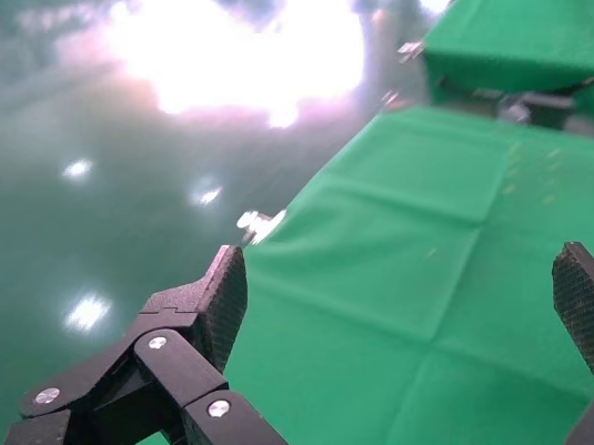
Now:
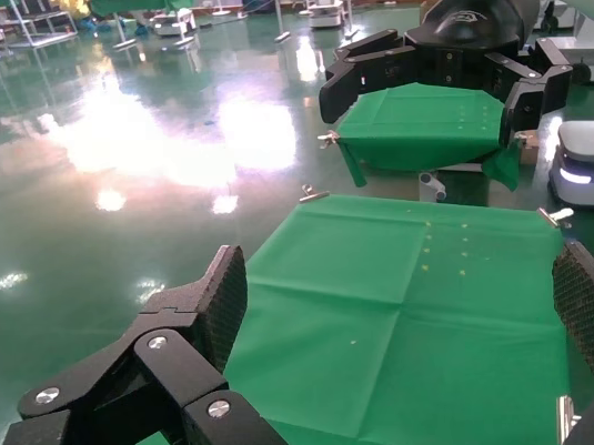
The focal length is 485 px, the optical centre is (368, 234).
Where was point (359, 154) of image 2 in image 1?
[442, 69]
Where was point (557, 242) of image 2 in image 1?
out of view
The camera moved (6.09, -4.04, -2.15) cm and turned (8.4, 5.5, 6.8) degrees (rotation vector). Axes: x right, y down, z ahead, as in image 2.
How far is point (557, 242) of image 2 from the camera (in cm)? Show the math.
In image 1: out of view, so can't triangulate
Depth ≈ 105.6 cm
